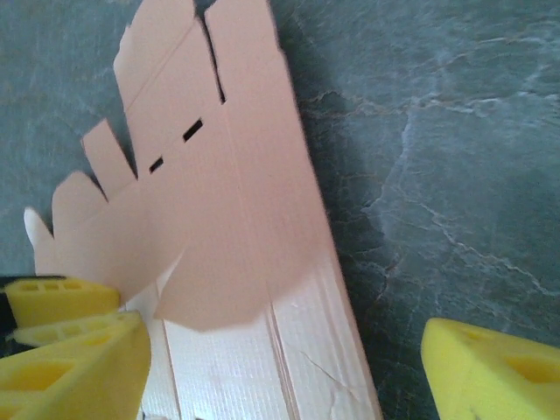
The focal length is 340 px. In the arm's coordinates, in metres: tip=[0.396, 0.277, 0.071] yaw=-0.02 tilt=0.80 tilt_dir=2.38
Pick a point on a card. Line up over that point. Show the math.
Card: at (227, 174)
Going straight down, the gripper lands at: (355, 305)
Error right in the picture ≈ -0.068 m
Error up in the picture ≈ 0.056 m
Picture right, in the arm's axes = (cos(yaw), sin(yaw)) = (cos(-0.02), sin(-0.02)) = (1.000, -0.020)
Picture up, in the arm's axes = (-sin(yaw), cos(yaw)) = (0.020, 1.000)
Move = error right × picture right + error up × picture up = -0.068 × (1.000, -0.020) + 0.056 × (0.020, 1.000) = (-0.067, 0.057) m
Goal = tip + move = (0.396, 0.277) + (-0.067, 0.057) = (0.329, 0.334) m
Distance to move = √((-0.067)² + 0.057²) = 0.088 m
Lined up before the move (within 0.02 m)? 0.088 ≥ 0.02, so no
